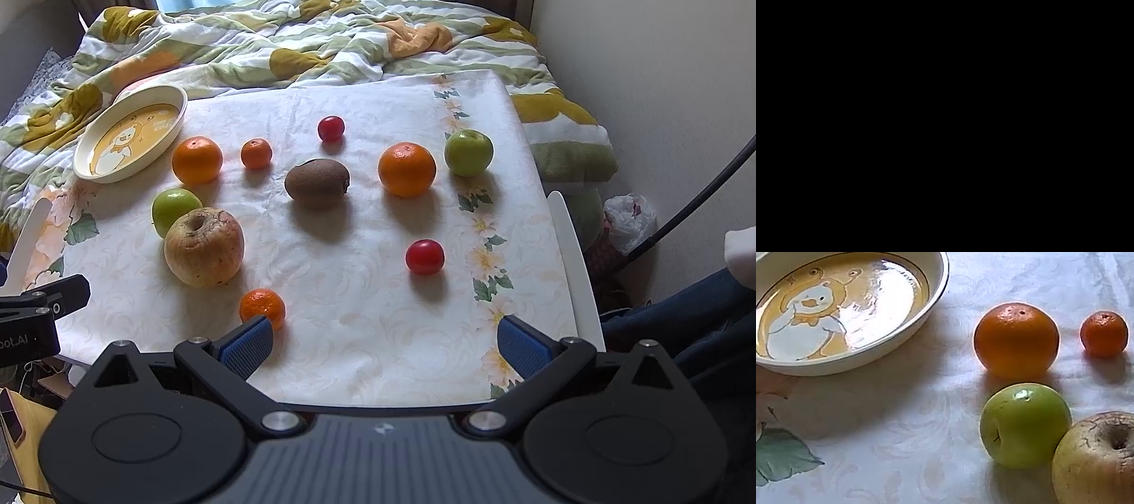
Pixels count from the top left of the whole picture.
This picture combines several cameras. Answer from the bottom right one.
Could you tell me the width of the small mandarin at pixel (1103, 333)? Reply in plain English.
3.6 centimetres

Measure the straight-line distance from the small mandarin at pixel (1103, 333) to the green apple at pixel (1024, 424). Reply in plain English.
Close to 11.6 centimetres.

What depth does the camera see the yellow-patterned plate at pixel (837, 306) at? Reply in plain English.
Maybe 42.1 centimetres.

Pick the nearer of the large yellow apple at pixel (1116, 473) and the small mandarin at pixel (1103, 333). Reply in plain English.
The large yellow apple, I think.

